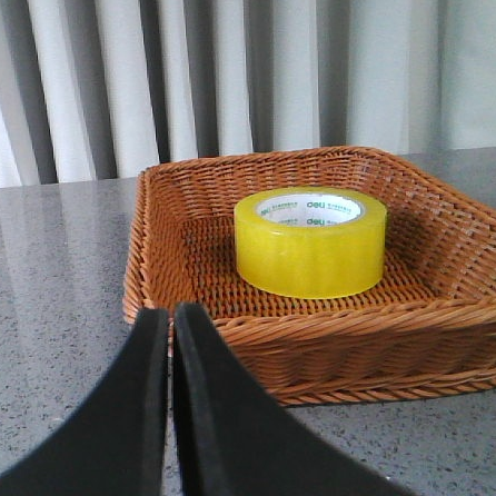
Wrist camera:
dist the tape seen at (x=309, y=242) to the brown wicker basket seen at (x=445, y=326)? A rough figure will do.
12 cm
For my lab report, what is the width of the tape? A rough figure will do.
11 cm
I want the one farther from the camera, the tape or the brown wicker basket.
the tape
